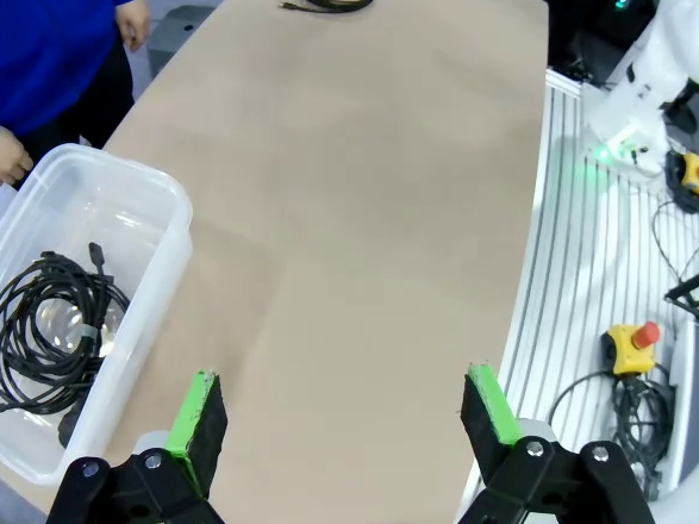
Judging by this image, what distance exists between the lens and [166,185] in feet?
1.319

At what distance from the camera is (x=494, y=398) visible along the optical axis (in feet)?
0.376

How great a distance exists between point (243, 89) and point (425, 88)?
27.6 cm

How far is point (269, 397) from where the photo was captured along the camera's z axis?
1.450 feet

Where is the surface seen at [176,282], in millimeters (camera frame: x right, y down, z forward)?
(-195, 23, 462)

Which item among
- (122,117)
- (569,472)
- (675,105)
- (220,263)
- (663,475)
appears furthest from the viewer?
(675,105)

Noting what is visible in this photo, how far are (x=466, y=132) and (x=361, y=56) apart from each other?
21.0 centimetres

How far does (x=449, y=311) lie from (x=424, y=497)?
21.5 cm

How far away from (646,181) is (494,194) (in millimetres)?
517

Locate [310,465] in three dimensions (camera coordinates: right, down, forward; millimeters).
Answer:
(-41, 213, 419)

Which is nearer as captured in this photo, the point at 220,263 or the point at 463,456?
the point at 463,456

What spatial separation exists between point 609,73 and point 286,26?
2.268 m

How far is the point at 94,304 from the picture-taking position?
0.406 metres

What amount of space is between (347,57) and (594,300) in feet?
1.939

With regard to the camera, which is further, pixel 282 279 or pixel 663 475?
pixel 663 475

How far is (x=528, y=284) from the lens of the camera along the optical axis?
682 millimetres

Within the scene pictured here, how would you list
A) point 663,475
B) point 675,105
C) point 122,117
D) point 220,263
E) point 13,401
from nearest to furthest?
point 13,401 < point 220,263 < point 663,475 < point 122,117 < point 675,105

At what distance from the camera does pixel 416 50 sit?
658mm

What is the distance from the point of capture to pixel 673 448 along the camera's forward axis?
0.547 metres

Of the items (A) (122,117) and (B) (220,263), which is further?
(A) (122,117)

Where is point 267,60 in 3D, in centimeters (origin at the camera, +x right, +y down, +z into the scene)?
(-12.8, -31.6, 61.9)

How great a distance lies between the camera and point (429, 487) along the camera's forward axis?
0.420 metres

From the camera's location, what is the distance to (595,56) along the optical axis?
2.090 meters
